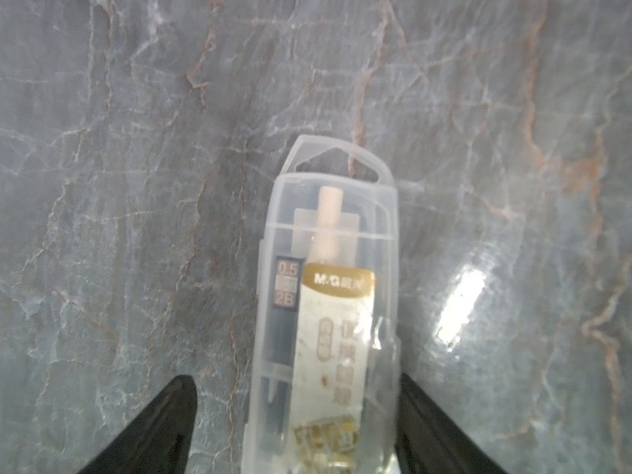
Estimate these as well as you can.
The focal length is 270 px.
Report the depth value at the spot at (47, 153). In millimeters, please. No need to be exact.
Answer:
110 millimeters.
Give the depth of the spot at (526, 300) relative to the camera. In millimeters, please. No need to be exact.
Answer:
93 millimeters.
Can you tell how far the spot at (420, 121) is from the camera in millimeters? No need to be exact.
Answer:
95 millimeters.
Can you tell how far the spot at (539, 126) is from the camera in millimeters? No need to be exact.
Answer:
92 millimeters.
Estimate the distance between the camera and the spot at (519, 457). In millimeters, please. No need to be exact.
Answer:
94 millimeters.
